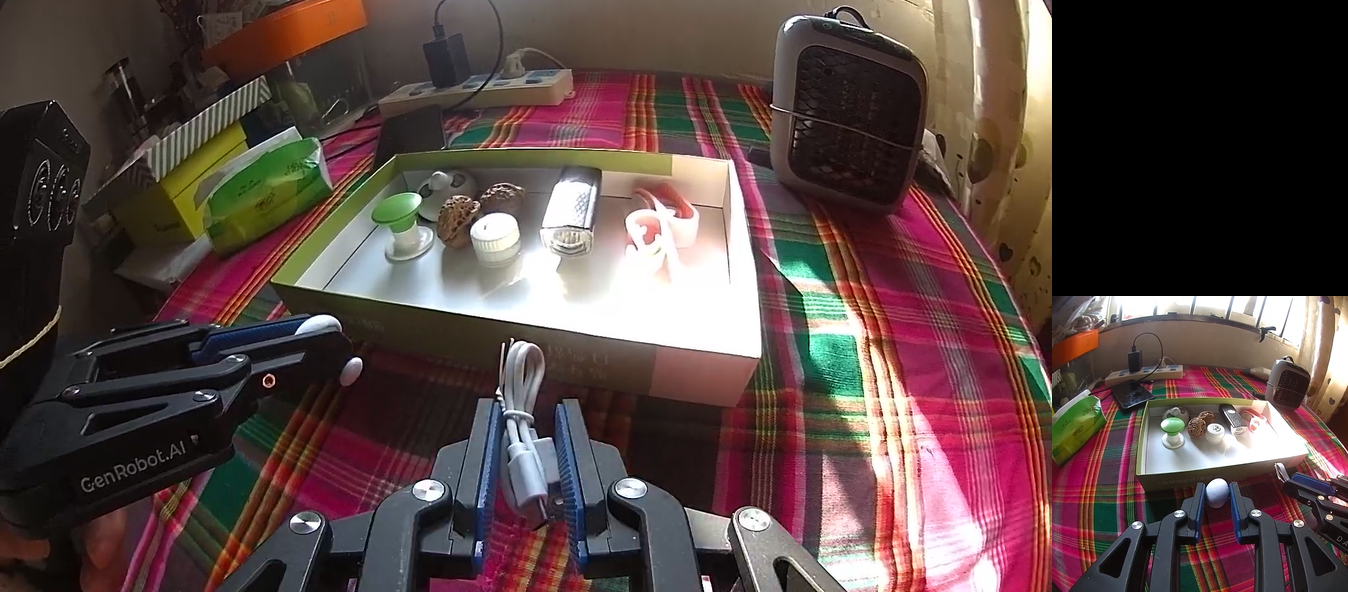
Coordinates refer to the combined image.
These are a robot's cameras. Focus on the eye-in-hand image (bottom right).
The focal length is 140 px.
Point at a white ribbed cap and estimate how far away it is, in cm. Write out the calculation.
Pixel: (1215, 433)
Edges: (1212, 443), (1217, 423)
Apparent size = √((1217 - 1212)² + (443 - 423)²) = 21 px
Physical size ≈ 3.2 cm
Distance = focal length · physical size / apparent size = 140 · 3.2 / 21 = 21.3 cm
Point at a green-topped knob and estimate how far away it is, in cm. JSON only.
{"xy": [1172, 432], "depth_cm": 17.2}
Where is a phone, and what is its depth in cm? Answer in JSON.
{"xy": [1133, 396], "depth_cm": 25.5}
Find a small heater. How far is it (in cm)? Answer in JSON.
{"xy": [1287, 387], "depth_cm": 29.2}
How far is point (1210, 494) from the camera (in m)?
0.108
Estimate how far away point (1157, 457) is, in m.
0.178
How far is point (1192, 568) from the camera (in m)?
0.101
